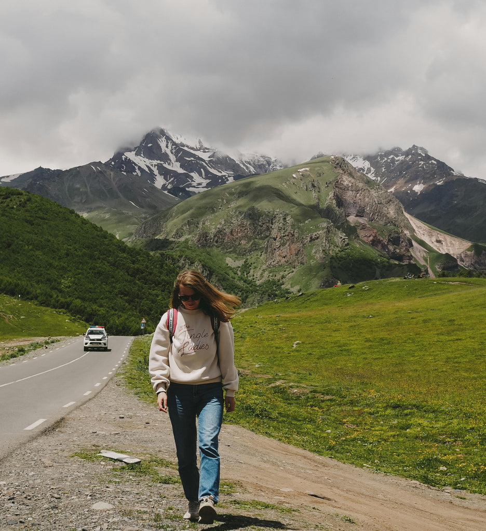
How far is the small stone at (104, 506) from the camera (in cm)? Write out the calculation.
Edges: (92, 505), (114, 507)
True size ≈ 33.4 cm
Size in the image = √((114 - 92)² + (507 - 505)²) = 22 px
Focal length ≈ 450 px
Depth = focal length × true size / size in the image = 450 × 33.4 / 22 = 683.2 cm
